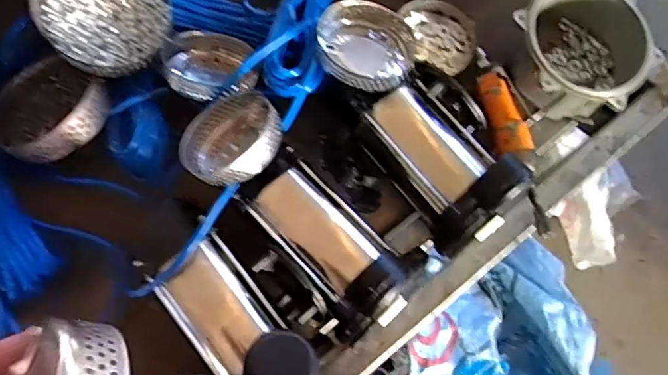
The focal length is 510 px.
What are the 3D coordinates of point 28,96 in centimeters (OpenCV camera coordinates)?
(-36.2, -10.9, 63.1)

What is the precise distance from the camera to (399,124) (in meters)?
0.609

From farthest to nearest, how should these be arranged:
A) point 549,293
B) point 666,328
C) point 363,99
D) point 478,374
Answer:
1. point 666,328
2. point 549,293
3. point 478,374
4. point 363,99

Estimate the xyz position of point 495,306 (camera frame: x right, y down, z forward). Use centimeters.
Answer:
(31.5, 23.2, 99.1)

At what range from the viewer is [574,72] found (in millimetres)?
642

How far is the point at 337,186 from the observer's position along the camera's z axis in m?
0.546

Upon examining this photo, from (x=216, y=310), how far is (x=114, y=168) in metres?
0.251

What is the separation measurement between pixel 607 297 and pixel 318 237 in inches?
57.83

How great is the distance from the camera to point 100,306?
57.4 centimetres

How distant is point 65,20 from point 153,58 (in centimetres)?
10.1

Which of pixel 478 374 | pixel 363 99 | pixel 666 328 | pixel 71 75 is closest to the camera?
pixel 363 99

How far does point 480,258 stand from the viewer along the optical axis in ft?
1.978

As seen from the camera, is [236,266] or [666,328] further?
[666,328]

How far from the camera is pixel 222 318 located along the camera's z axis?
1.686 ft

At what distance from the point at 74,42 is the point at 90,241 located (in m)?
0.221

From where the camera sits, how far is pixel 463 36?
2.218ft

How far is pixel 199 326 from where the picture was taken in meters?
0.511

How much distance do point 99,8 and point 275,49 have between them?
0.220 meters

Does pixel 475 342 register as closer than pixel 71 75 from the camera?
No

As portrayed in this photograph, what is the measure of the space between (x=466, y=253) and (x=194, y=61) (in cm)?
41.5

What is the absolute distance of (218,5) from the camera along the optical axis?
2.041 feet

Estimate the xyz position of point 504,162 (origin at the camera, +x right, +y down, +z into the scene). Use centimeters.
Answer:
(15.4, -2.3, 45.4)

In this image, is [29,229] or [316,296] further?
[29,229]
